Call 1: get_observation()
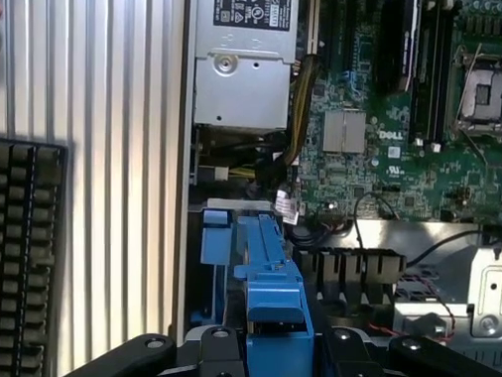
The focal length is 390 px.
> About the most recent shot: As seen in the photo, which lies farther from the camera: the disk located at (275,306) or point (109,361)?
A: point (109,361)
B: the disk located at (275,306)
B
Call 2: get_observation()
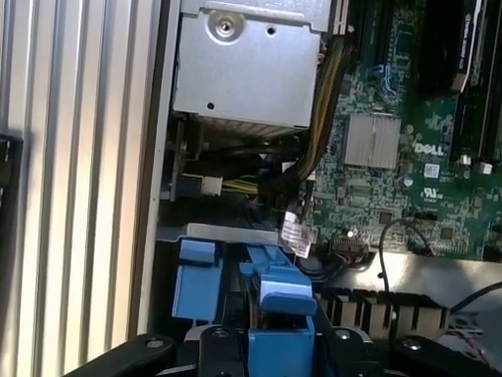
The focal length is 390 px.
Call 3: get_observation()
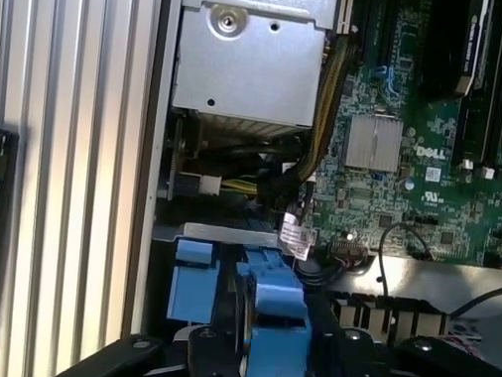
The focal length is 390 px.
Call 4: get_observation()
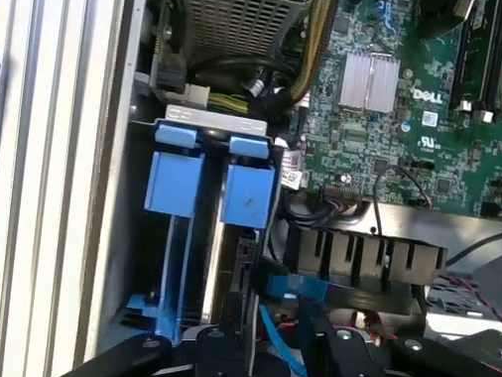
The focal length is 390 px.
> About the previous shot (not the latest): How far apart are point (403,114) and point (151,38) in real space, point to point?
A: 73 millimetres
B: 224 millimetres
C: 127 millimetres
B
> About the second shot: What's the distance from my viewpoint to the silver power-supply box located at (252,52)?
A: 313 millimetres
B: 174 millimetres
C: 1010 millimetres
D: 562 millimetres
B
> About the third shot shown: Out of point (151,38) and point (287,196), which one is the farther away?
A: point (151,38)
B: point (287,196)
A
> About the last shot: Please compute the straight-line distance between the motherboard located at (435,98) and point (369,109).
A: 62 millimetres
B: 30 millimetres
A
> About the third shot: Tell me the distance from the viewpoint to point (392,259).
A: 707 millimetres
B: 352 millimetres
B
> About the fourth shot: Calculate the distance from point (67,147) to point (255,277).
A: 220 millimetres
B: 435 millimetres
A
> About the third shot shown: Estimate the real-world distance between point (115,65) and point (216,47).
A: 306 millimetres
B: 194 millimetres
B
